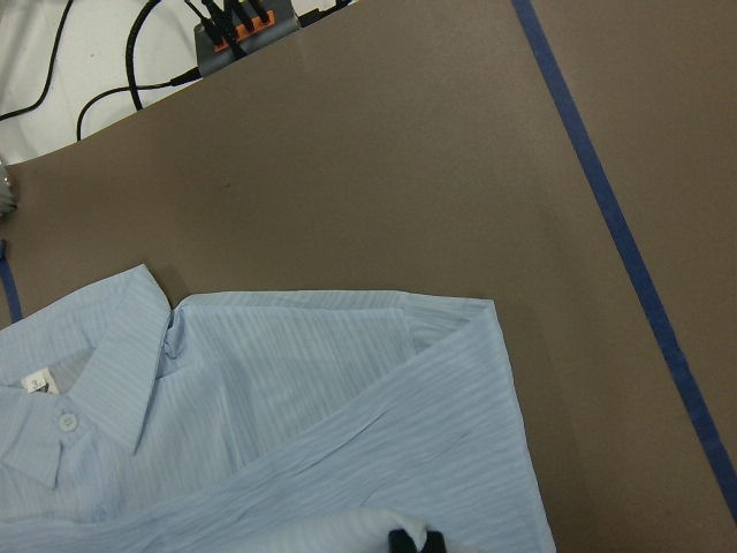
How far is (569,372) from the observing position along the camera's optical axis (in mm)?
297

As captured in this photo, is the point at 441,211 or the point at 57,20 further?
the point at 57,20

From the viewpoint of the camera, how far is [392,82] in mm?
338

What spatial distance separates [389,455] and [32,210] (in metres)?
0.311

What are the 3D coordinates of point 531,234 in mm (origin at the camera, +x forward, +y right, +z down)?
(309, 94, -23)

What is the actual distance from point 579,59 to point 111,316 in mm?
342

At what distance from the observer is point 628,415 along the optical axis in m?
0.288

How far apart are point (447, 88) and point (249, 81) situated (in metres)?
0.134

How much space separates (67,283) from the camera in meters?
0.378

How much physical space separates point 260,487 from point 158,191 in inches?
8.21

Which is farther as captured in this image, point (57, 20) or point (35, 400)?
point (57, 20)

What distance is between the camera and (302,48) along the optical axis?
35.4 cm

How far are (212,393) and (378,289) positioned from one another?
126mm

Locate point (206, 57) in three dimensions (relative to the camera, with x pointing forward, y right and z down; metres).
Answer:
(0.456, -0.140, -0.187)

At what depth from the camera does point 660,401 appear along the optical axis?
0.934 feet

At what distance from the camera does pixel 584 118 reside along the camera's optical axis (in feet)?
1.013

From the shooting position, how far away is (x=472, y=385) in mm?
300

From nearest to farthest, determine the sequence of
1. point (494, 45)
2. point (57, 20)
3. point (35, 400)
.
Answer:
point (494, 45) → point (35, 400) → point (57, 20)

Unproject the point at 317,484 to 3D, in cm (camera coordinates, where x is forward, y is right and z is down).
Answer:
(32.1, -3.2, 12.6)

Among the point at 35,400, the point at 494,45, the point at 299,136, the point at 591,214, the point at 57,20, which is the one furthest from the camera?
the point at 57,20

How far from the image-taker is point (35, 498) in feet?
1.203

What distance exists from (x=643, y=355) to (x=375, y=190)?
17.9 cm

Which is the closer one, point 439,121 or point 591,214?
point 591,214
